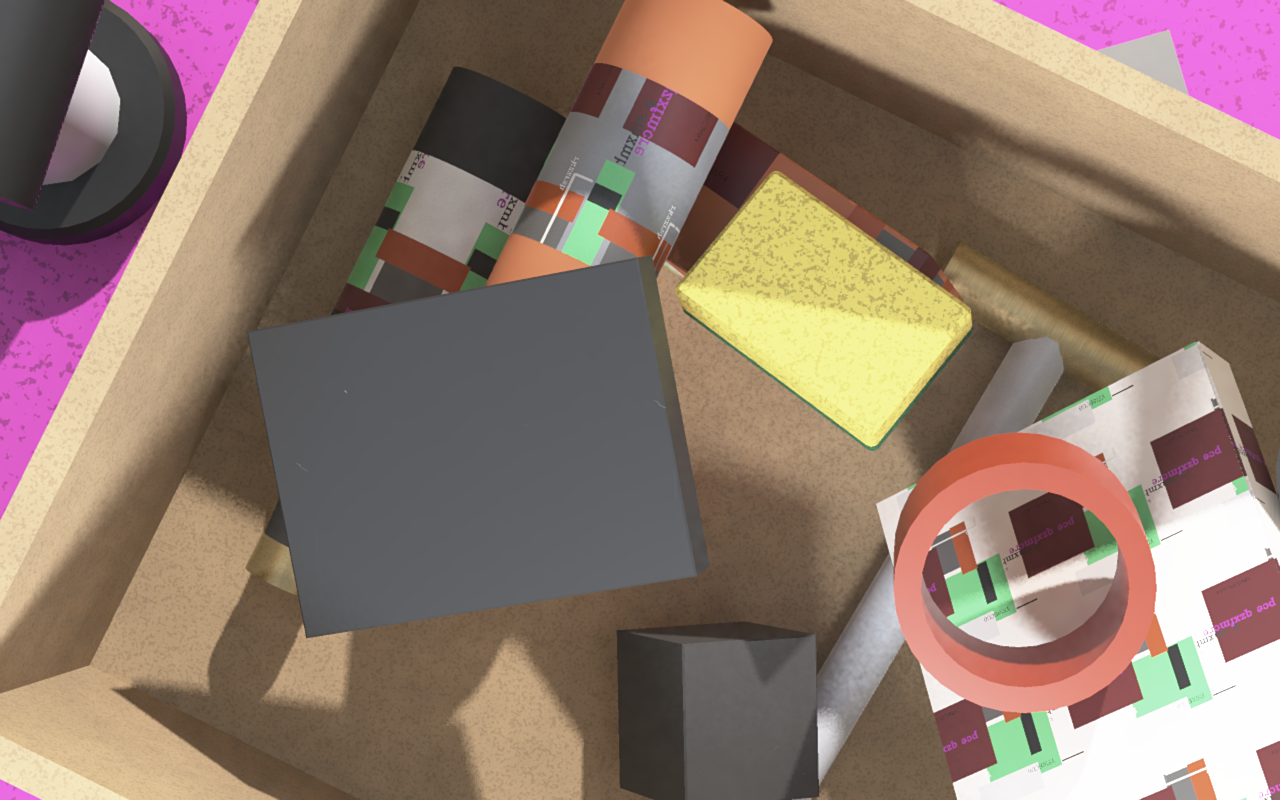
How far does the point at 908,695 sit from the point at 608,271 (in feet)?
0.913

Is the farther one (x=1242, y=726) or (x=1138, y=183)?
(x=1138, y=183)

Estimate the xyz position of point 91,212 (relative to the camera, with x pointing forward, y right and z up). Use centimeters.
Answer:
(106.4, -23.5, 8.0)

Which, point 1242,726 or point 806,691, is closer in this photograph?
point 1242,726

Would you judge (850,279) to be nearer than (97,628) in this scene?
Yes

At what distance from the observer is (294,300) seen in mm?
1094

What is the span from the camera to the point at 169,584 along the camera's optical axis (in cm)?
109.0

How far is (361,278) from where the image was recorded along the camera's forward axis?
1.044 meters

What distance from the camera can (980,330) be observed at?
109.1cm

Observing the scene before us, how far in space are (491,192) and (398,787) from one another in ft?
0.868

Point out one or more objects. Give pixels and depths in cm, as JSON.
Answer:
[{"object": "box", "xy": [480, 449], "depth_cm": 93.0}]

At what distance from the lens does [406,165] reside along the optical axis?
3.459 ft

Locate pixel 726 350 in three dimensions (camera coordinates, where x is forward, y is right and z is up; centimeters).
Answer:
(109.2, 3.8, 2.2)

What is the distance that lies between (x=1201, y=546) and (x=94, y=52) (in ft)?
1.663

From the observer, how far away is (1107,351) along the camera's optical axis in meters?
1.064

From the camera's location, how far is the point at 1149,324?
1091 millimetres

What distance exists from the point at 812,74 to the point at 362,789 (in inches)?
14.60

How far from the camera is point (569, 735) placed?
1086 millimetres
